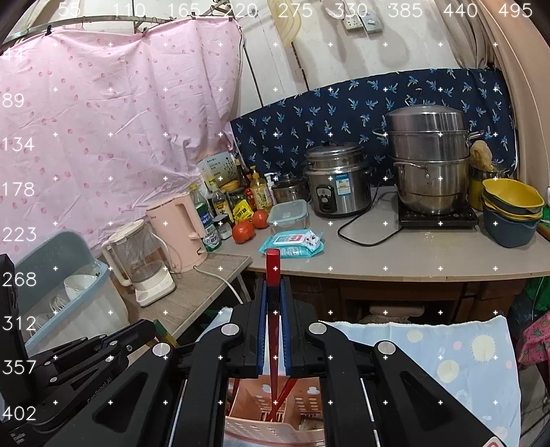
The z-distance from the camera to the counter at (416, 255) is 50.0 centimetres.
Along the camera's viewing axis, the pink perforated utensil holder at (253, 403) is 23.1 centimetres out.
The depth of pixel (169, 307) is 53.2 centimetres.
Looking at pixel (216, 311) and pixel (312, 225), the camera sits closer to pixel (216, 311).
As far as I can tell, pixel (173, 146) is 89.8 centimetres from the camera.
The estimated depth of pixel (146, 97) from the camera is 73.2 centimetres.
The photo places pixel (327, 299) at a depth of 77.0 centimetres.
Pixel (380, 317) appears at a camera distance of 87.2 centimetres.
